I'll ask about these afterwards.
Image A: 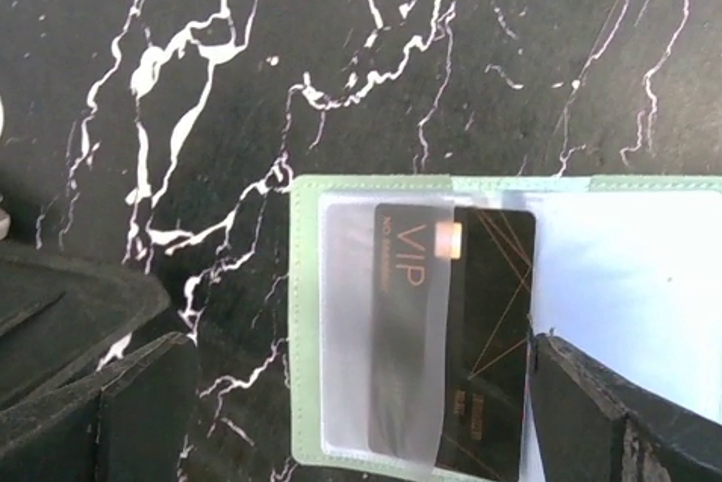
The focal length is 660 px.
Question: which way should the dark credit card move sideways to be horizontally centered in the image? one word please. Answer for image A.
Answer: left

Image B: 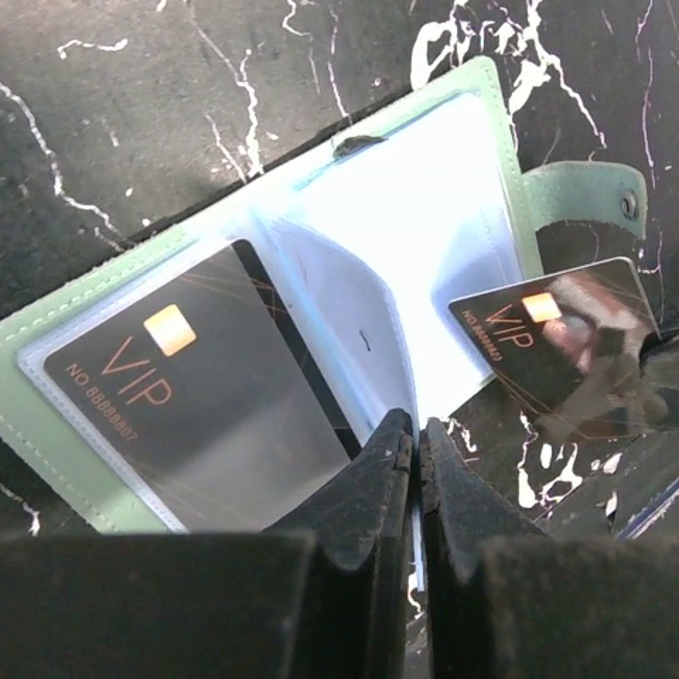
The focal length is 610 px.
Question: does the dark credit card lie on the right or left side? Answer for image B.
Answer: right

